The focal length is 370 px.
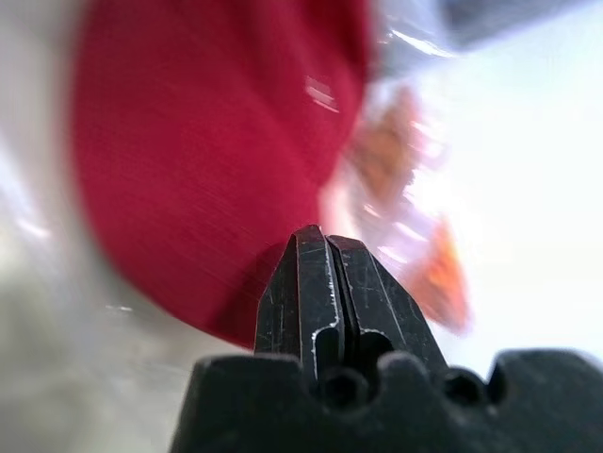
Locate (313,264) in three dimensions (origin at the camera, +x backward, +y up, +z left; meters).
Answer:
(-0.073, -0.008, -0.003)

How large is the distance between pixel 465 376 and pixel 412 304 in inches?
0.62

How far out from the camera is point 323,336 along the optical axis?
62mm

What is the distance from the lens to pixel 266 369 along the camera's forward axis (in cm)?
5.8

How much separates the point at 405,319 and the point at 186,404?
3.9 cm

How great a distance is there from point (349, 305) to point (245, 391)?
2.4cm

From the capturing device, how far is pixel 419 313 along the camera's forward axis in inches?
2.73

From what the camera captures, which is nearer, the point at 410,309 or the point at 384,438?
the point at 384,438

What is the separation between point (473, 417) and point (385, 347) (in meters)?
0.016

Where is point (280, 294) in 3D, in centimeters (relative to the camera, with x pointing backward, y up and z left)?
(-7.0, -1.3, 0.3)

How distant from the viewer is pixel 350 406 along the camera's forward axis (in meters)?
0.056

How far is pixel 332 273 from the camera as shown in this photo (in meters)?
0.072

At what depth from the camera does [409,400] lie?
54mm

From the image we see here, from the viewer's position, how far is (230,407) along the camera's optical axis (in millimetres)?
52

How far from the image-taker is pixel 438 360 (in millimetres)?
62

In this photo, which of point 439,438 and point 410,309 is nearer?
point 439,438

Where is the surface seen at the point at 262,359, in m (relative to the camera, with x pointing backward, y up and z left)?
(-0.060, -0.021, 0.005)

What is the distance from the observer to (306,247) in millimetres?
77
